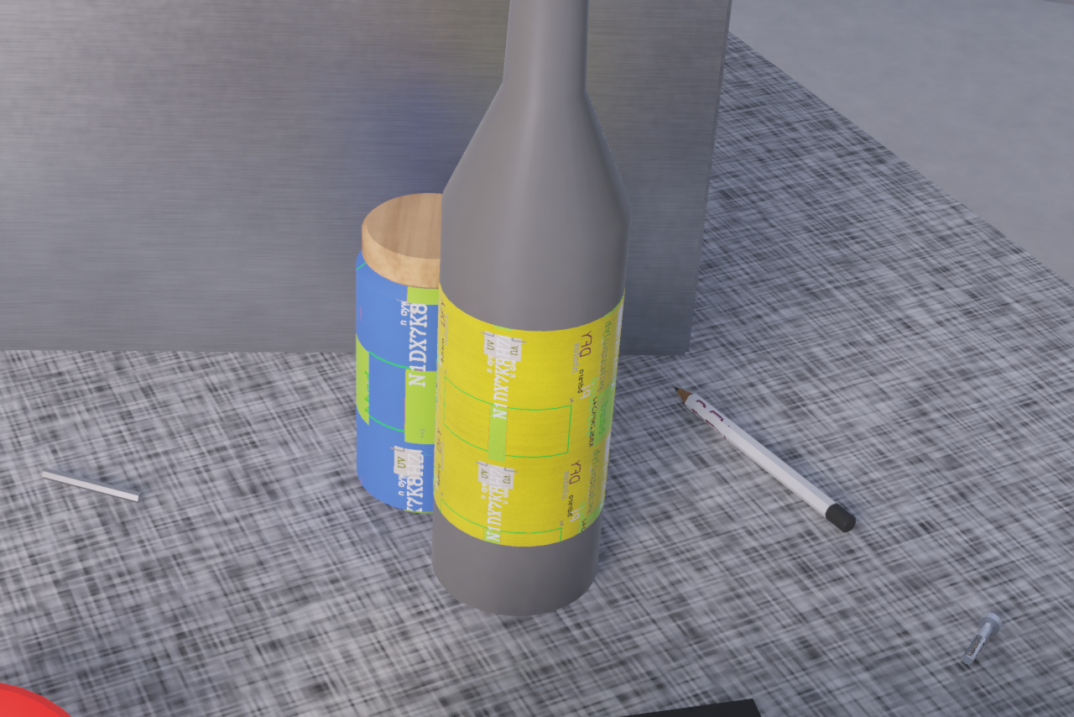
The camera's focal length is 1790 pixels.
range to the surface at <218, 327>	93.2 cm
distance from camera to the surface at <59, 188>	88.0 cm
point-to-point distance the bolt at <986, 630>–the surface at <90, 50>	48.8 cm
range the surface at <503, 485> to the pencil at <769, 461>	18.3 cm
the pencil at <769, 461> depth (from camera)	87.5 cm
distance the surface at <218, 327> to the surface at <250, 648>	22.6 cm
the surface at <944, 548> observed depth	83.9 cm
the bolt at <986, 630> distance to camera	78.4 cm
